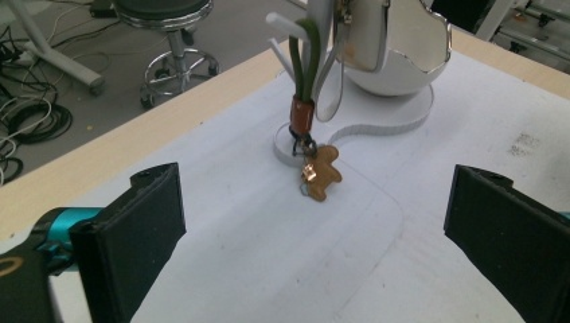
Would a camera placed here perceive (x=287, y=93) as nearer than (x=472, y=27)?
Yes

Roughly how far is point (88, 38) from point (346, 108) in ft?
5.821

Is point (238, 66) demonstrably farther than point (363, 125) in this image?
Yes

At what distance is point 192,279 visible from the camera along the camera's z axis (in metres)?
0.236

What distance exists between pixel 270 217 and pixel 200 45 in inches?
61.66

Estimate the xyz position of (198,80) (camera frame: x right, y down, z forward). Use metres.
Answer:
(-0.376, -0.353, 1.261)

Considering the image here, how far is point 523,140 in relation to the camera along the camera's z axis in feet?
1.165

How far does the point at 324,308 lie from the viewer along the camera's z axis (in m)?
0.227

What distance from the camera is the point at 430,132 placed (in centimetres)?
35.5

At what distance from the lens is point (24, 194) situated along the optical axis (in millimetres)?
294

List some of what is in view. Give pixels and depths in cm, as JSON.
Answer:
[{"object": "gingerbread charm", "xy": [321, 172], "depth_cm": 29.2}]

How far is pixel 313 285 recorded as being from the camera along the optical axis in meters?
0.238

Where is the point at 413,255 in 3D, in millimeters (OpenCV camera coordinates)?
(114, 83, 258)

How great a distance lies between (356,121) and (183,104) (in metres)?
0.228

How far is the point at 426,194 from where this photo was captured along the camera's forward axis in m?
0.299

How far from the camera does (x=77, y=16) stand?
1.698 meters

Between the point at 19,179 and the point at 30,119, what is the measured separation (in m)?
1.163

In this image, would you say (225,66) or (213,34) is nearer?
(225,66)
